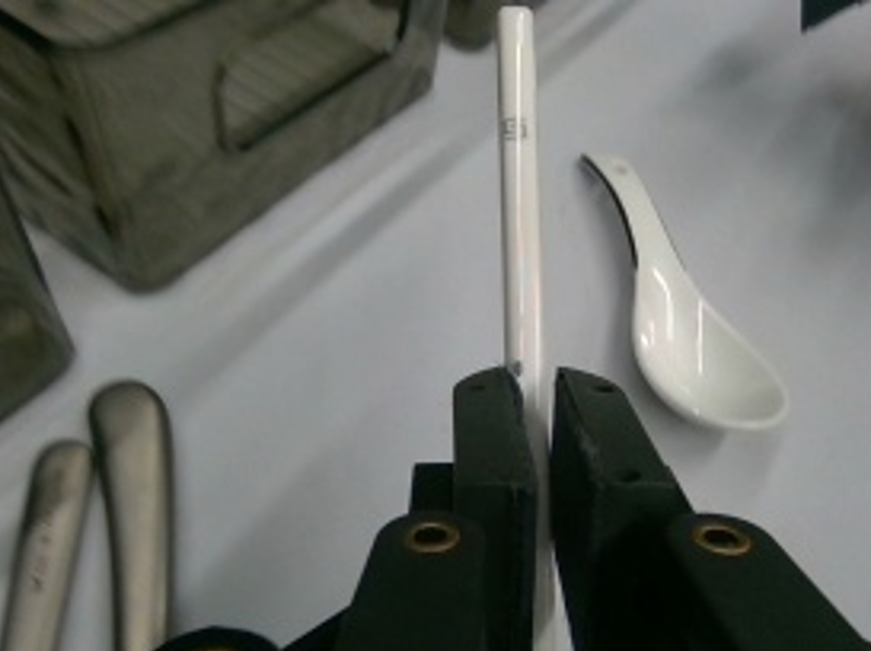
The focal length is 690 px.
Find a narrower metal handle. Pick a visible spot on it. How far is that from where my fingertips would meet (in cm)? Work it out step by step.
Where the fingertips would meet: at (531, 429), depth ≈ 11.4 cm
Narrower metal handle: at (62, 480), depth ≈ 16.3 cm
Forward = object depth - fingertip depth = 16.3 - 11.4 = 4.9 cm
Right of the fingertips ≈ -10.7 cm
Down from the fingertips ≈ 1.5 cm
Total distance = √(forward² + right² + down²) = √(4.9² + (-10.7)² + 1.5²) = 11.9 cm
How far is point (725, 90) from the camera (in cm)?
32.3
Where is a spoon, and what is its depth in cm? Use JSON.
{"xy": [709, 374], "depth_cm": 22.7}
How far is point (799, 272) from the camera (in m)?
0.26
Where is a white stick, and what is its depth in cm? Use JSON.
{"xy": [515, 164], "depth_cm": 12.6}
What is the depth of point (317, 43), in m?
0.20
